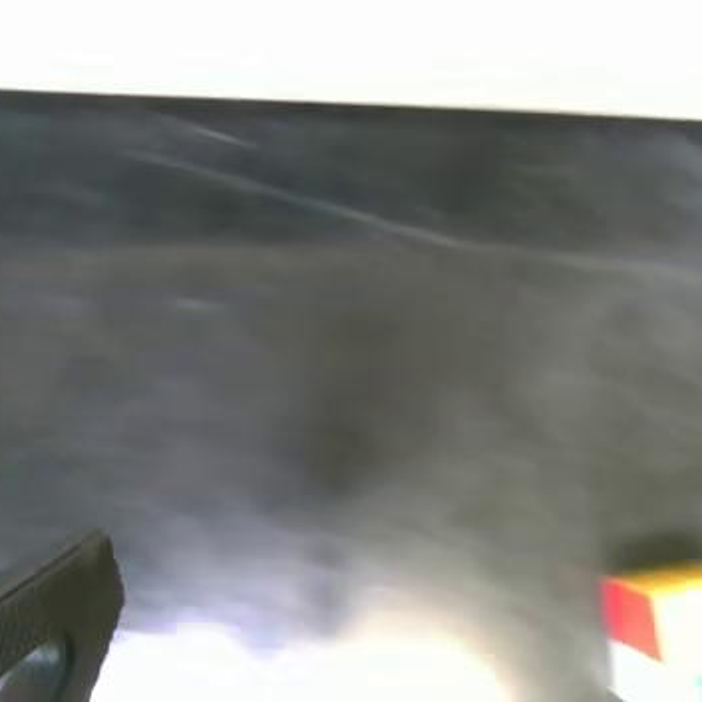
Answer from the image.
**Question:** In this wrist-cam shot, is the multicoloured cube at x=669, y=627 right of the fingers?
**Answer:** Yes.

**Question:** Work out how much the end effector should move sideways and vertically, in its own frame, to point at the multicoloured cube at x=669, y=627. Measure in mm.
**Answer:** Right by 89 mm; down by 134 mm.

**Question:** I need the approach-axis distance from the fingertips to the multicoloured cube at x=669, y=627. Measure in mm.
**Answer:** ~94 mm.

